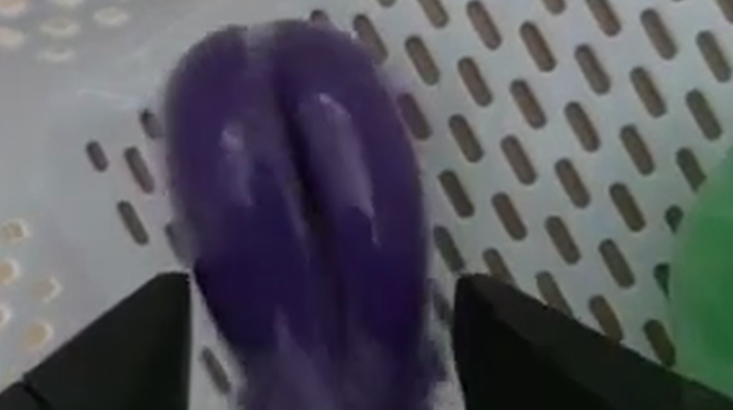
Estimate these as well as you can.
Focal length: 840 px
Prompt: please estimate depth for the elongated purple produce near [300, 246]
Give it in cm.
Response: 10.3 cm.

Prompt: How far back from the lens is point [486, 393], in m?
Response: Close to 0.098 m.

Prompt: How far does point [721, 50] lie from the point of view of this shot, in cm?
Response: Roughly 13.2 cm.

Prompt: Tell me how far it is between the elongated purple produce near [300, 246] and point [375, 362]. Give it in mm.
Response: They're about 18 mm apart.

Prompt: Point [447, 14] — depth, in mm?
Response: Point [447, 14] sits about 134 mm away.

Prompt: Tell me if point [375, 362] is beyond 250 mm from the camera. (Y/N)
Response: N

